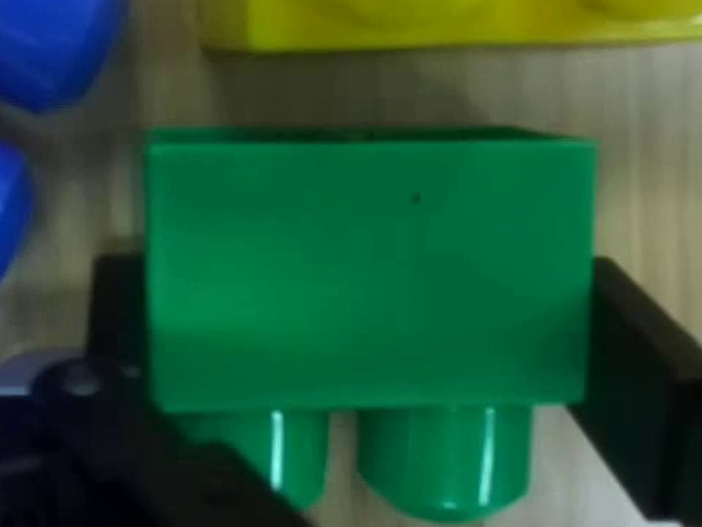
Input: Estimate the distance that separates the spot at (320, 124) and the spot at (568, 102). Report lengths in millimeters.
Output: About 42 mm, straight-line.
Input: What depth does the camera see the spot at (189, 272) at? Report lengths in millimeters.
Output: 140 mm.
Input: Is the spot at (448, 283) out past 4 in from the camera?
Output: Yes.
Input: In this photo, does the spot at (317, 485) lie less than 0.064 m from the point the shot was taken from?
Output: No.
